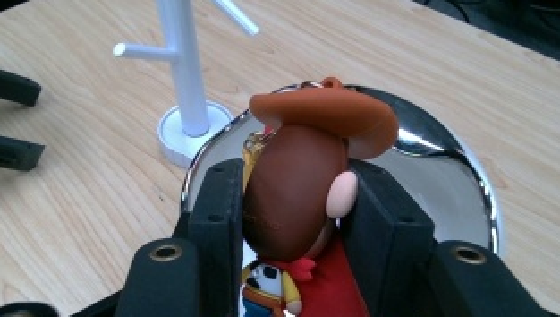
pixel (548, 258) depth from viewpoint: 245 mm
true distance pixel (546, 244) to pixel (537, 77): 175 mm
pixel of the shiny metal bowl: (458, 187)
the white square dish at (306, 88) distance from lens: white square dish not visible
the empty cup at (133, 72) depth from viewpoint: empty cup not visible
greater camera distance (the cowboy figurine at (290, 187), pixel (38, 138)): pixel (38, 138)
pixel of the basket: not in frame
